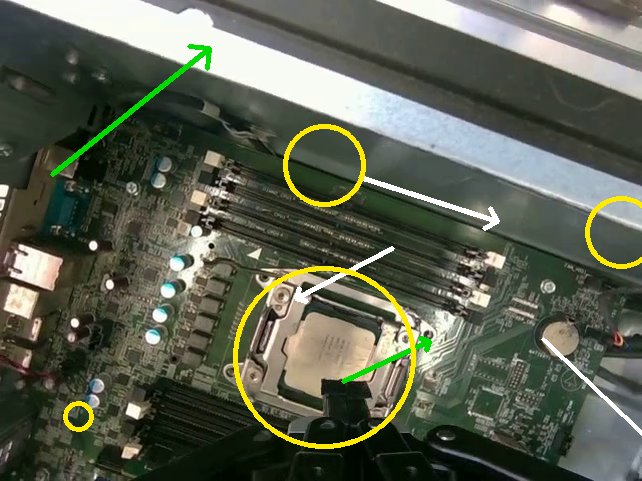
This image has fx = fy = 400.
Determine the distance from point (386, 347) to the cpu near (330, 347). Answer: Around 3.0 cm
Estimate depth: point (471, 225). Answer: Around 21.1 cm
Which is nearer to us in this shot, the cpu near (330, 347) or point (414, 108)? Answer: Point (414, 108)
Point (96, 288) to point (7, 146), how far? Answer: Around 9.5 cm
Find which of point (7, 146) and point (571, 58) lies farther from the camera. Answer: Point (571, 58)
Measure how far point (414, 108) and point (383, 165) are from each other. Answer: Around 8.9 cm
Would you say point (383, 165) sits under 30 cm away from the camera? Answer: Yes
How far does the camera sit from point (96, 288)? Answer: Around 21.7 cm
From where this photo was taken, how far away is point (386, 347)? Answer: Around 21.2 cm
